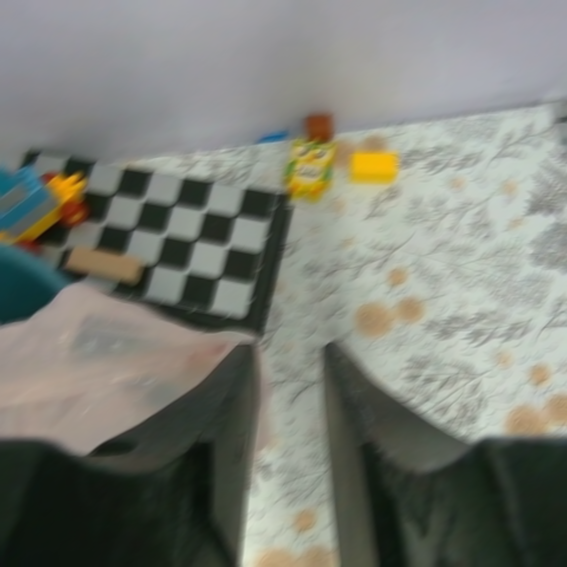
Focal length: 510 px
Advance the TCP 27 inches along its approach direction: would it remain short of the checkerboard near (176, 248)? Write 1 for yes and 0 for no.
0
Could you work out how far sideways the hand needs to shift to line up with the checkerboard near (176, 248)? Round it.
left: 5 inches
